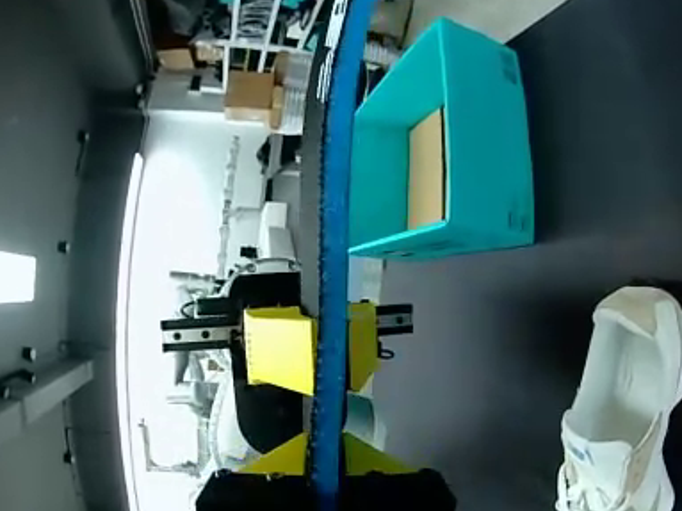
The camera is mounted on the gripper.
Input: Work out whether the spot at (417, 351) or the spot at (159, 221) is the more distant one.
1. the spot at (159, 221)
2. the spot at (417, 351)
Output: 1.
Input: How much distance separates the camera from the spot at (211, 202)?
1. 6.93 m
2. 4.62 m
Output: 2.
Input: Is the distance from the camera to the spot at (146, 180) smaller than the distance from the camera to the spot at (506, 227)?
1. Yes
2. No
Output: 2.
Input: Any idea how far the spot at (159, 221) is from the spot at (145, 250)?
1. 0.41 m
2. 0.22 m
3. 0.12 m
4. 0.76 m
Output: 1.
